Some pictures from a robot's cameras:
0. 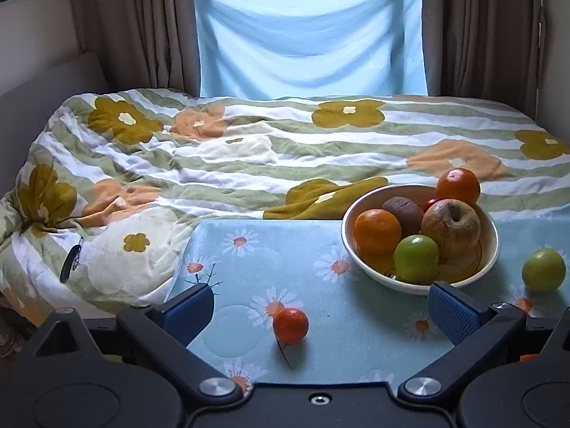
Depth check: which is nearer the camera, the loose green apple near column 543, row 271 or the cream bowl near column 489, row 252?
The loose green apple.
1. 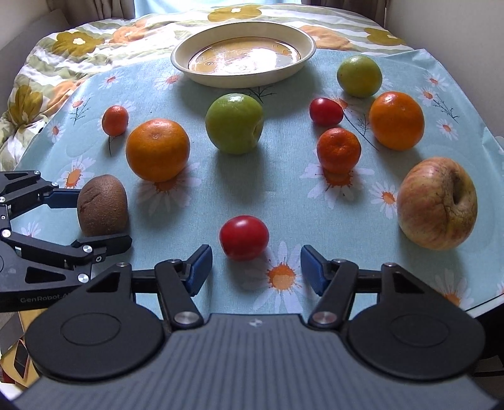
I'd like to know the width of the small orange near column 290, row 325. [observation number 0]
35 mm.
